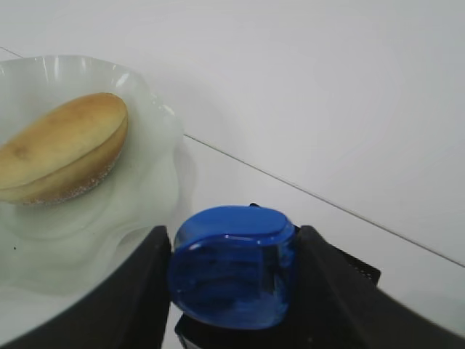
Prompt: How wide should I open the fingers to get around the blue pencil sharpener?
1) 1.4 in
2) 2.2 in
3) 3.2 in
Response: 1

